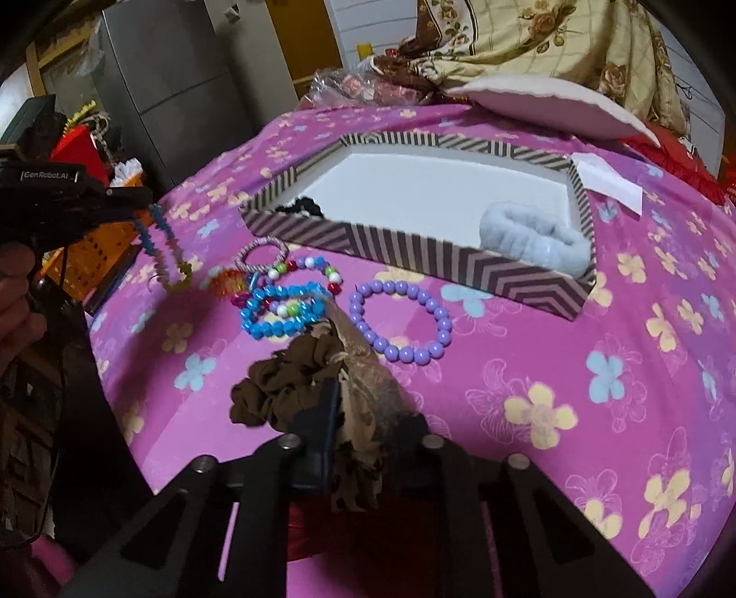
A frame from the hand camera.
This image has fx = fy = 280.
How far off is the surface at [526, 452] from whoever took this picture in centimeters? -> 11.6 cm.
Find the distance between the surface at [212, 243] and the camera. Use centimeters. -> 32.4 cm.
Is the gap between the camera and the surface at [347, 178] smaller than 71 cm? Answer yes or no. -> Yes.
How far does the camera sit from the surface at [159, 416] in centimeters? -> 17.7 cm.
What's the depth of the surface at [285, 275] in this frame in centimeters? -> 24.4 cm.
